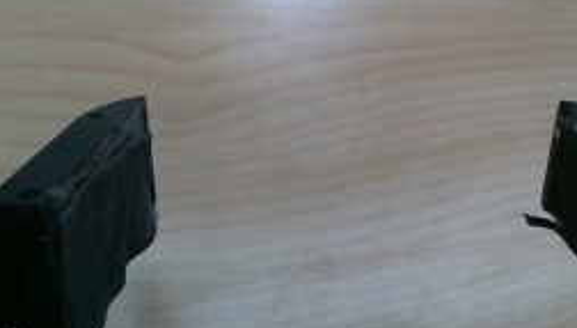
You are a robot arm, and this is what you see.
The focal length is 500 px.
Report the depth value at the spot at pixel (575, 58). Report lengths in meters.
0.193 m.
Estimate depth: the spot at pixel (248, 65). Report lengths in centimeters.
16.4 cm.
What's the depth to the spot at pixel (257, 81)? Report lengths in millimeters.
160 mm.
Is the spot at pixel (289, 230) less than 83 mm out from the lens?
No.
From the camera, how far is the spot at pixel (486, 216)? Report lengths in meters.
0.145 m.
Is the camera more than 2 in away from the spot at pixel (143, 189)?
Yes.
